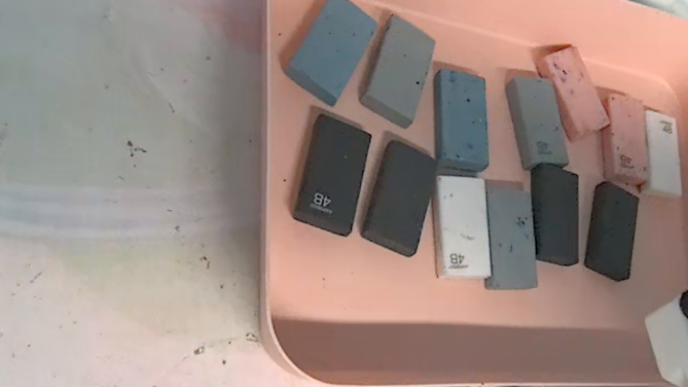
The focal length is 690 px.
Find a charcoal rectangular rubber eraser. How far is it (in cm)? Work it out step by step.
Position in the image: (401, 188)
Edges: (387, 247), (415, 146)
Size in pixels = √((415 − 387)² + (247 − 146)²) = 105 px
Actual size ≈ 4.6 cm
Distance from the camera = focal length × actual size ÷ size in pixels = 690 × 4.6 ÷ 105 = 30.2 cm
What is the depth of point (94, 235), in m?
0.260
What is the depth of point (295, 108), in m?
0.304
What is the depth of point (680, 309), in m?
0.241
